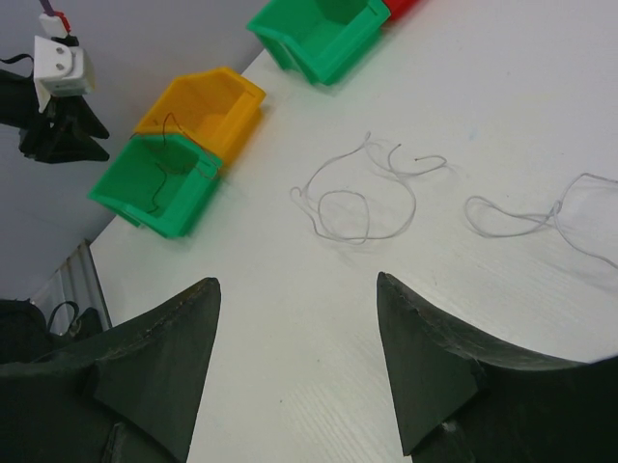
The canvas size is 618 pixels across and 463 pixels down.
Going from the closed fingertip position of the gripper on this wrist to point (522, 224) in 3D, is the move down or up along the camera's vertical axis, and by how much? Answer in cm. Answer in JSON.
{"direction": "up", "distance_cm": 2.6}

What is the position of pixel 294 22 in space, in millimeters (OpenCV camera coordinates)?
(-24, -317, 568)

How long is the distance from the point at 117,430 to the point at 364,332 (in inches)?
9.43

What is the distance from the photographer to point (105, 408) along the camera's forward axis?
67 mm

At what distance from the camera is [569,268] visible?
0.788 feet

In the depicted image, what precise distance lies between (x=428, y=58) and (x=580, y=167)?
220mm

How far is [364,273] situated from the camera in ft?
1.05

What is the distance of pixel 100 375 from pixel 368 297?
257 mm

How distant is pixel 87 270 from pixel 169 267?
22.3 cm

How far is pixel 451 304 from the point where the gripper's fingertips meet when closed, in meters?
0.16

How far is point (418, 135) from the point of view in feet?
1.21

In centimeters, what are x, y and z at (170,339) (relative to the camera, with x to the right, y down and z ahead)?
(-3.6, 2.7, 9.6)

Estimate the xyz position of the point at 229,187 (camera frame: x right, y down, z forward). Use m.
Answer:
(-0.107, -0.061, 0.503)

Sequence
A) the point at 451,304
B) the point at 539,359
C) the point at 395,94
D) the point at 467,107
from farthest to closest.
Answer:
1. the point at 395,94
2. the point at 467,107
3. the point at 451,304
4. the point at 539,359

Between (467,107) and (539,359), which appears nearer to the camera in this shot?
(539,359)

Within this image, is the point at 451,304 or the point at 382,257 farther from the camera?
the point at 382,257

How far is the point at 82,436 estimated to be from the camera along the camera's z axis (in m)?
0.06

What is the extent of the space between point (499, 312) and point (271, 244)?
0.23m

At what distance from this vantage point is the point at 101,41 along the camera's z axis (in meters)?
0.56

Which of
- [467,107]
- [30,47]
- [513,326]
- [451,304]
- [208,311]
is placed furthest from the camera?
[30,47]

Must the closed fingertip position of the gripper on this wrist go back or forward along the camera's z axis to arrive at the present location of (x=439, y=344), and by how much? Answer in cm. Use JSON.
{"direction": "back", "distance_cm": 7.0}

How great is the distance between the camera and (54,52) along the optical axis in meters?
0.37

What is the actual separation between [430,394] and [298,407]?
0.23 meters

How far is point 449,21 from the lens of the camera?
1.421 feet

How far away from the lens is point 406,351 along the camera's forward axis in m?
0.10

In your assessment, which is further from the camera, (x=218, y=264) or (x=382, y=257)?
(x=218, y=264)

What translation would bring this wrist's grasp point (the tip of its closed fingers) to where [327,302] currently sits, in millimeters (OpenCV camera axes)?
(20, 39, 178)
